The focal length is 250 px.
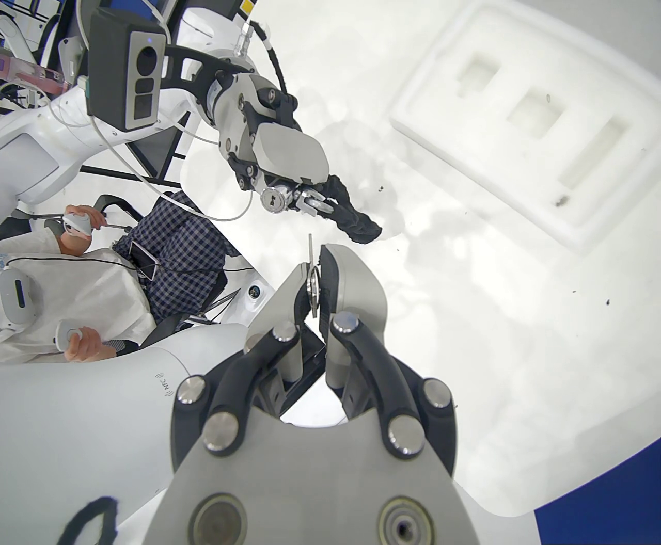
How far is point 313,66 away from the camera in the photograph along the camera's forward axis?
439 millimetres

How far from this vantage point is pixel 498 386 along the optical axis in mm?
361

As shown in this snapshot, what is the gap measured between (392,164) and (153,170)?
108.7 cm

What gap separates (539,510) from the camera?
13.73 inches

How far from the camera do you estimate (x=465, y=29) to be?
1.004 feet

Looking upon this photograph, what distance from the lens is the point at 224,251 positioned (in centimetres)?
78.8

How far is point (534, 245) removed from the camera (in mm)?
328

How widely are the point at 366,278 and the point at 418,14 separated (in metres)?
0.482

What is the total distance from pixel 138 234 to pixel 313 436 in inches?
38.19

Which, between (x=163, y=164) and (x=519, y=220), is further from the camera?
(x=163, y=164)

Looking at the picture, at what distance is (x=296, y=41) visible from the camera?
44.8cm

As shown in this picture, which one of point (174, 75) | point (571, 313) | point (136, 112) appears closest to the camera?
point (136, 112)

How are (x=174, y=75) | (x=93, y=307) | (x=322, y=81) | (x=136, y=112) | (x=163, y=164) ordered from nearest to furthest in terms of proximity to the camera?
(x=136, y=112), (x=174, y=75), (x=322, y=81), (x=93, y=307), (x=163, y=164)

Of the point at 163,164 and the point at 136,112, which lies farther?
the point at 163,164

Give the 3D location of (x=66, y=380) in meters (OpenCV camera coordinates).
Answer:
(-0.306, 0.141, 0.270)

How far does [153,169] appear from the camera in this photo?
3.400 feet

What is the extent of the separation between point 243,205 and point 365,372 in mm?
533

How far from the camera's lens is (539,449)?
13.37 inches

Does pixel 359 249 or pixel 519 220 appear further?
pixel 359 249

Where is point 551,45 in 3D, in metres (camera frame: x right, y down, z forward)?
(0.283, -0.271, 0.267)

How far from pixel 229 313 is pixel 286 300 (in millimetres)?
933

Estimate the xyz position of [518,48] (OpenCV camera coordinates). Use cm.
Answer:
(25.0, -27.6, 28.5)

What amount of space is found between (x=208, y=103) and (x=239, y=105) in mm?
54
